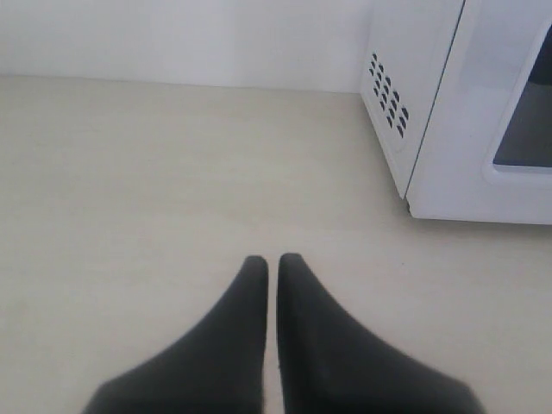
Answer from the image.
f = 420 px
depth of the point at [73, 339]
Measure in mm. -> The depth is 291 millimetres.
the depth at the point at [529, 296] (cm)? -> The depth is 34.5 centimetres.
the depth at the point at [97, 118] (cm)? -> That's 53.9 centimetres.
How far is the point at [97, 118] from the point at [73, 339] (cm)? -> That's roughly 32.4 centimetres.
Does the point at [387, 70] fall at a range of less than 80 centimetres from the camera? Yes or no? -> yes
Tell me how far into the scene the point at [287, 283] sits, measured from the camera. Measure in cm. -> 9.9 centimetres from the camera.
